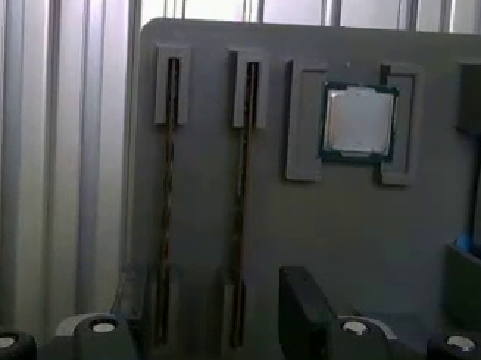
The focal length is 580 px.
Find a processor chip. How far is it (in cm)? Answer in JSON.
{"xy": [358, 110], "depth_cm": 27.5}
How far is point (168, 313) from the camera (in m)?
0.270
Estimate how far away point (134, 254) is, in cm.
29.1
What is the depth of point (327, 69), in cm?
27.5
